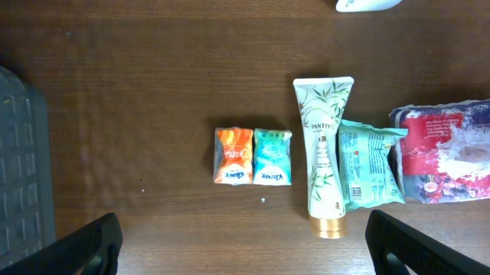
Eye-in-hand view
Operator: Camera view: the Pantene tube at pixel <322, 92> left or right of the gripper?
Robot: right
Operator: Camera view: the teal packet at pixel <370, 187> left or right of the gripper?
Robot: right
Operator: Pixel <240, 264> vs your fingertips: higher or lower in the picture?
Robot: lower
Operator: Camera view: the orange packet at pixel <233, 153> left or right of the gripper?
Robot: left
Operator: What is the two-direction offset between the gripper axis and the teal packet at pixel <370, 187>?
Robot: 166 mm right, 133 mm down
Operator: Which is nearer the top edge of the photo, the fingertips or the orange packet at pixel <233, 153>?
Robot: the orange packet at pixel <233, 153>
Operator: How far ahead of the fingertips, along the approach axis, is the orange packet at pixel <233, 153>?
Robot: 214 mm
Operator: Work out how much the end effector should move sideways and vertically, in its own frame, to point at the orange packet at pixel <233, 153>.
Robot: 16 mm left, 90 mm down
